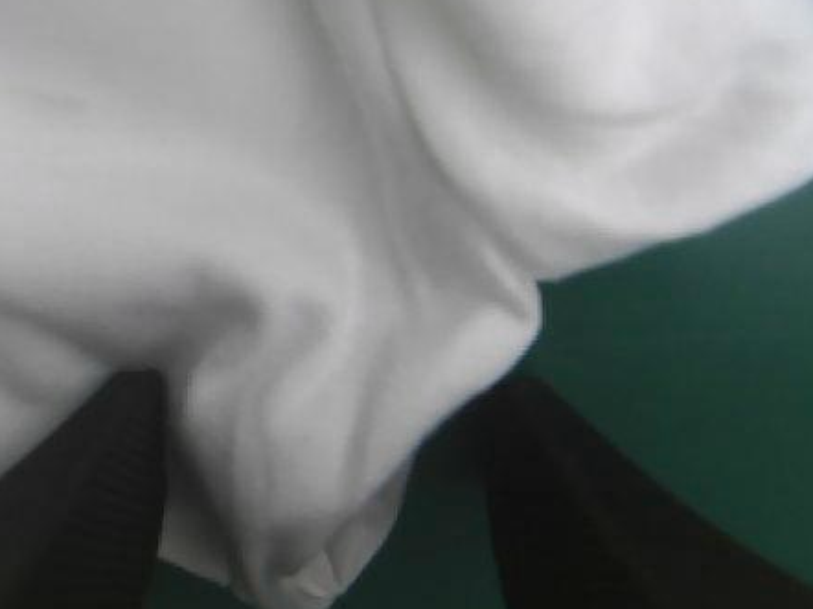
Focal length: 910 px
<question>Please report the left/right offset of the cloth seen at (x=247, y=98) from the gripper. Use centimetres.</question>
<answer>left 0.9</answer>
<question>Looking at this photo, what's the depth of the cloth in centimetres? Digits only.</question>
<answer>10.4</answer>
